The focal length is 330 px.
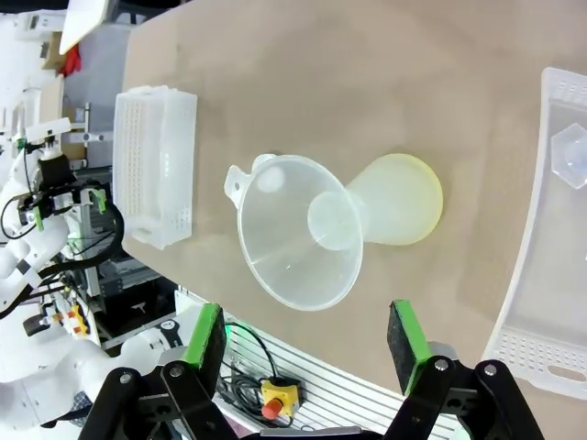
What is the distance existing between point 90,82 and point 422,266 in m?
3.616

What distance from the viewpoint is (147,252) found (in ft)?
2.452

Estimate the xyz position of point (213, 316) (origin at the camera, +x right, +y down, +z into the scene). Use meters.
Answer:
(-0.032, 0.036, 0.124)

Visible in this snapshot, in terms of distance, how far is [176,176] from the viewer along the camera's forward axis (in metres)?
0.561

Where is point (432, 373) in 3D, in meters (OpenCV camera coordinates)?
(0.042, 0.045, 0.088)

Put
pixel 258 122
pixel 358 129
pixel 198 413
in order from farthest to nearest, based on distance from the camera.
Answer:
pixel 258 122, pixel 358 129, pixel 198 413

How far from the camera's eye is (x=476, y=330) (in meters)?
0.345

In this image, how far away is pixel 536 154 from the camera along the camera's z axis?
27.8cm

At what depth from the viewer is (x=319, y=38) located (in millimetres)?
398

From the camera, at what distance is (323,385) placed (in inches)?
26.58

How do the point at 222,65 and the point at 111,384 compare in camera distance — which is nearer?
the point at 111,384

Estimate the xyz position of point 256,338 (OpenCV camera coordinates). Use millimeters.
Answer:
(-94, 273, 769)

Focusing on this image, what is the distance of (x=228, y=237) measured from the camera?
0.561 meters

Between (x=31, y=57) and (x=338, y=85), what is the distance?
442.2 cm

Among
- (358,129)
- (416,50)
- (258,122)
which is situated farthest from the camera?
(258,122)

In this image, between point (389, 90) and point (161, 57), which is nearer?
point (389, 90)

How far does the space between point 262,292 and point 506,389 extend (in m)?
0.480

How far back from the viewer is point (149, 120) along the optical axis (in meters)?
0.635

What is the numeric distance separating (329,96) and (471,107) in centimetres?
18.1

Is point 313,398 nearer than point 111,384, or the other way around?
point 111,384

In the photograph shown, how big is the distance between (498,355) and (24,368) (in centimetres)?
402.8

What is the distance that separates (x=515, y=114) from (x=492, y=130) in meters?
0.032

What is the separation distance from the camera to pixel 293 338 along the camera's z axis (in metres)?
0.515
